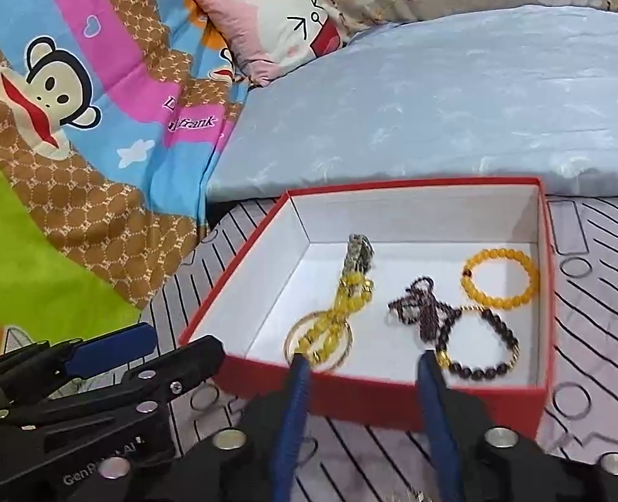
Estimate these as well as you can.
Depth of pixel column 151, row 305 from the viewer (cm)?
That's 41.3 cm.

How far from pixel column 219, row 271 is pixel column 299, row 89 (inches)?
Around 18.8 in, point to point.

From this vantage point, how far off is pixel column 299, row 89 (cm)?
Estimated at 74.1 cm.

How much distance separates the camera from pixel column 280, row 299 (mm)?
The camera is 351 mm from pixel column 280, row 299.

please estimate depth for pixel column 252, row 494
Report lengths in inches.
Close to 2.6 in.

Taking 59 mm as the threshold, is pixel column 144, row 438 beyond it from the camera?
Yep

